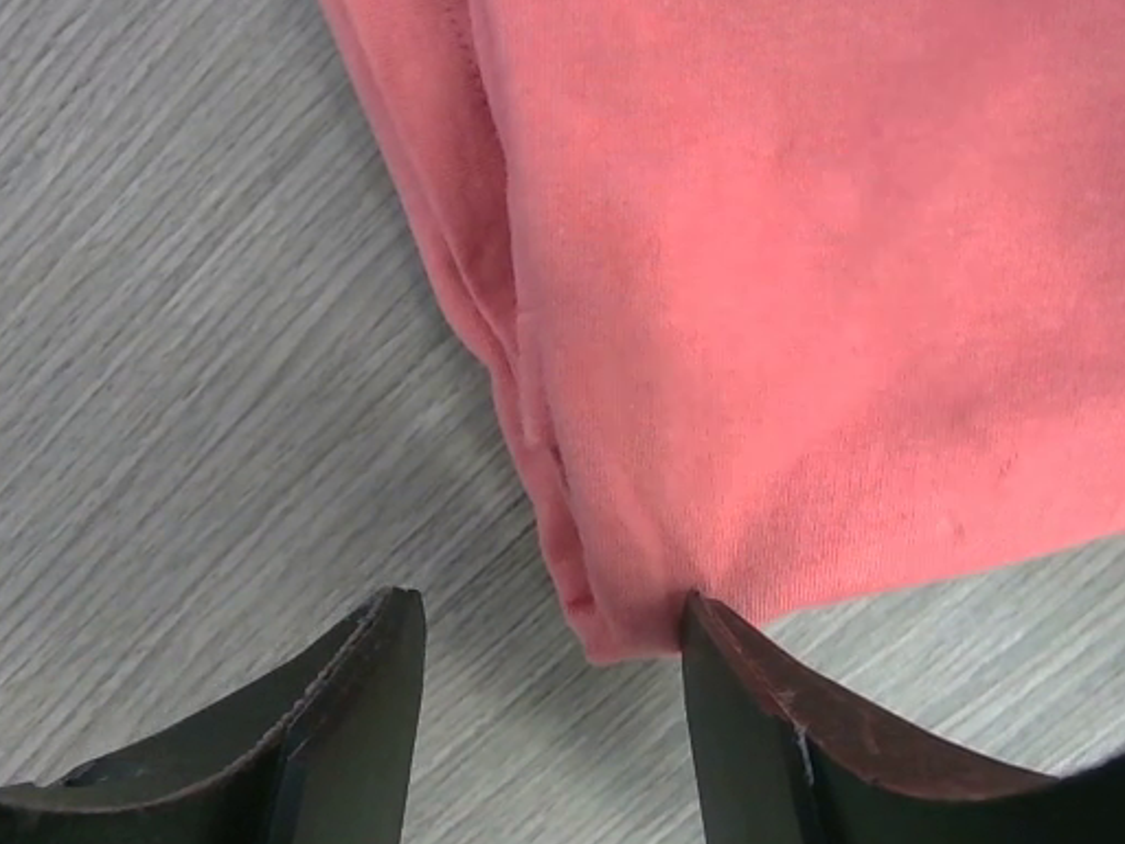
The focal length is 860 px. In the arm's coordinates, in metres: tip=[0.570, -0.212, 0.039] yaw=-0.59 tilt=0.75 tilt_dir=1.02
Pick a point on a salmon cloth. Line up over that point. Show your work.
Salmon cloth: at (854, 286)
Spot straight below the gripper: (554, 597)
Gap right in the image ~ 0.055 m
Gap up in the image ~ 0.057 m
Image right, in the arm's axes = (cos(yaw), sin(yaw)) = (cos(-0.59), sin(-0.59)) = (0.831, -0.556)
Image up, in the arm's axes = (-sin(yaw), cos(yaw)) = (0.556, 0.831)
Move = gap right * image right + gap up * image up = 0.055 * (0.831, -0.556) + 0.057 * (0.556, 0.831) = (0.077, 0.017) m
Target = tip + move = (0.570, -0.212) + (0.077, 0.017) = (0.647, -0.195) m
Length of the move = sqrt(0.077**2 + 0.017**2) = 0.079 m
Lined up before the move (within 0.02 m)? 0.079 >= 0.02, so no
